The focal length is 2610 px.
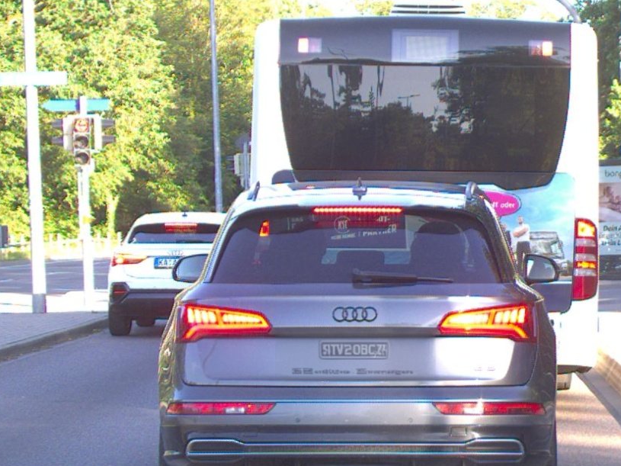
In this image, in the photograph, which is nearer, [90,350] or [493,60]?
[493,60]

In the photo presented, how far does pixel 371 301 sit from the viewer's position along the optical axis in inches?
458

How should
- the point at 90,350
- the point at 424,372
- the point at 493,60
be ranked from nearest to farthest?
the point at 424,372, the point at 493,60, the point at 90,350

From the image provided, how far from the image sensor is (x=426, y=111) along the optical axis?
61.2 feet

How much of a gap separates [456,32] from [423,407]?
747 centimetres

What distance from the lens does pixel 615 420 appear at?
18640 millimetres

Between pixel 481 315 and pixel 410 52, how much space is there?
7.15 meters

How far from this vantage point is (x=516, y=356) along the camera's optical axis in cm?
1168

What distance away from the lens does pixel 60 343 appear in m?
29.4

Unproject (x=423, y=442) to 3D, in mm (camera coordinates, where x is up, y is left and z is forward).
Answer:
(-921, -499, 11522)

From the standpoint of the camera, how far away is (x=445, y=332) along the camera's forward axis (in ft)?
38.2

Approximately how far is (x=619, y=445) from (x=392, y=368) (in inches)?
213

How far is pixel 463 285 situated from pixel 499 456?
79cm

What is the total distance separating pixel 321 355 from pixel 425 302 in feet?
1.71

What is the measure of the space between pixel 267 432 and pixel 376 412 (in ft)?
1.61

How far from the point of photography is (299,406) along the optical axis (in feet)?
37.9

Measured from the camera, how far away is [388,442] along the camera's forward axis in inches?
454

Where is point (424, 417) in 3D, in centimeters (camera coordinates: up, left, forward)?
(-81, -50, 1154)

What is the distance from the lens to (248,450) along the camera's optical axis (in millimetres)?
11600

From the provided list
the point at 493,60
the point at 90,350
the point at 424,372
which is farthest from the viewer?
the point at 90,350

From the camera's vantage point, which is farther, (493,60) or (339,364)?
(493,60)

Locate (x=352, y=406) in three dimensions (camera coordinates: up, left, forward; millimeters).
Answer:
(-762, -186, 11541)
